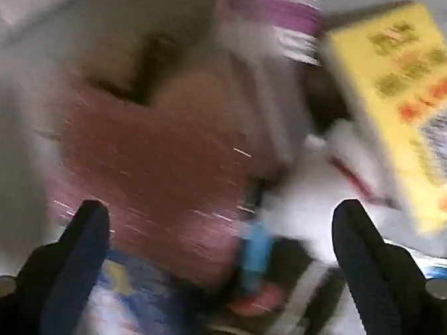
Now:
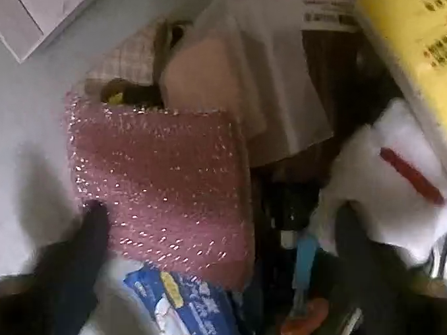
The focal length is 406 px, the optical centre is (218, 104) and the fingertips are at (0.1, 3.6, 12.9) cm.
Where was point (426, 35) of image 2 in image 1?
[376, 74]
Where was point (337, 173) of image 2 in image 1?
[293, 176]
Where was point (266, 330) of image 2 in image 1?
[214, 311]
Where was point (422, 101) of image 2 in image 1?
[370, 123]
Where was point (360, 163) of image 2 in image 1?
[312, 168]
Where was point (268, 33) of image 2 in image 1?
[254, 56]
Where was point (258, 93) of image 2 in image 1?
[244, 107]
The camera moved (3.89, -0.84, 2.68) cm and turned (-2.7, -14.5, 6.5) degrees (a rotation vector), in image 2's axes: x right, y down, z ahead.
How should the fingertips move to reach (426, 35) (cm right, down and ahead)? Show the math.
In image 1: (376, 74)
Lens distortion: too large to triangulate
Depth ≈ 11.3 cm
Right of the camera ≈ 6.4 cm
Down from the camera ≈ -2.2 cm
From the fingertips = (right, down, depth) - fingertips = (6.4, -2.2, 11.3) - (0.1, 3.6, 12.9) = (6.3, -5.8, -1.6) cm
If I closed now, would that point be between the fingertips? no
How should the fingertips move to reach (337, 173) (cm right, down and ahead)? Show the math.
In image 1: (293, 176)
Lens distortion: small
Without the rotation = (293, 176) rotated by (2.7, 14.5, -6.5) degrees = (413, 146)
Disparity in x = 413 - 337 = 76 px
Pixels from centre = 413 - 218 = 195 px
Depth = (focal length · move right - pixels from centre · move ahead) / disparity = (406 · 3.89 - 195 · 2.68) / 76 = (1579.34 - 522.6) / 76 = 1056.74 / 76 = 13.9 cm
Right of the camera ≈ 4.2 cm
Down from the camera ≈ 2.5 cm
From the fingertips = (right, down, depth) - fingertips = (4.2, 2.5, 13.9) - (0.1, 3.6, 12.9) = (4.1, -1.1, 1.0) cm
If I closed now, would that point be between the fingertips? maybe
